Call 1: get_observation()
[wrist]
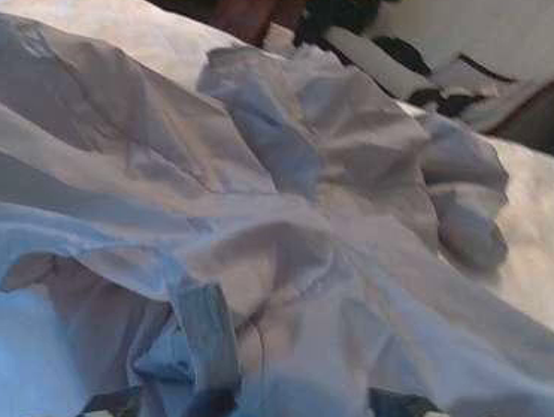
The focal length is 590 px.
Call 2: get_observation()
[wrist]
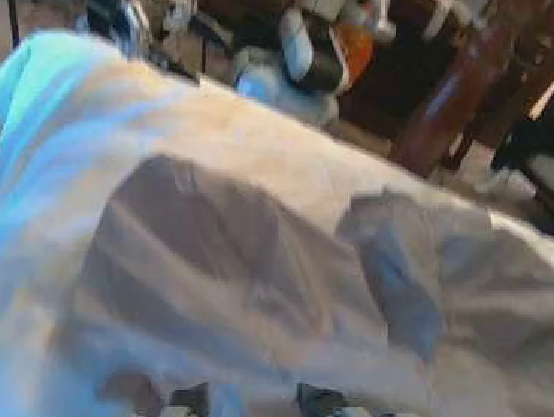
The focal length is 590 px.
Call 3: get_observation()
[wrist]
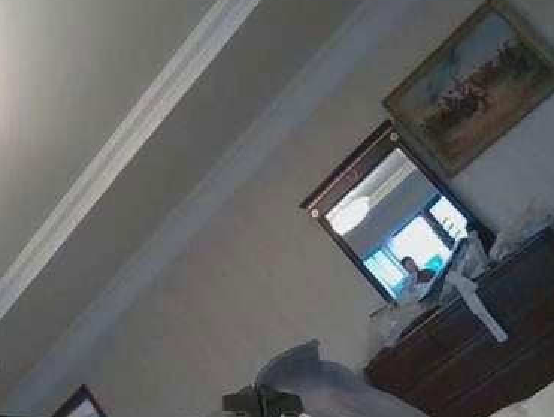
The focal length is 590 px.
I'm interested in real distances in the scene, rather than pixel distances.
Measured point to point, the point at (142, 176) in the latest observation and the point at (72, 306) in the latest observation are 56 inches apart.
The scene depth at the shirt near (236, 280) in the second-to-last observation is 19 inches.
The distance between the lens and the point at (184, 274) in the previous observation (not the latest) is 17 inches.
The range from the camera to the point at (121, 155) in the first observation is 18 inches.
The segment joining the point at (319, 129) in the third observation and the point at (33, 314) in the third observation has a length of 90 inches.
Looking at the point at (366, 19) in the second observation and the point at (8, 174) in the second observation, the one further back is the point at (366, 19) in the second observation.
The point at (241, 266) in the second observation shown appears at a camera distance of 19 inches.
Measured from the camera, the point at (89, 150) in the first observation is 17 inches away.
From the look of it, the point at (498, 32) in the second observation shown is 43 inches from the camera.
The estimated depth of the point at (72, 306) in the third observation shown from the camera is 164 inches.
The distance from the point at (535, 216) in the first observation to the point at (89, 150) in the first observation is 32 inches.
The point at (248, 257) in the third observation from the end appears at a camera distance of 13 inches.
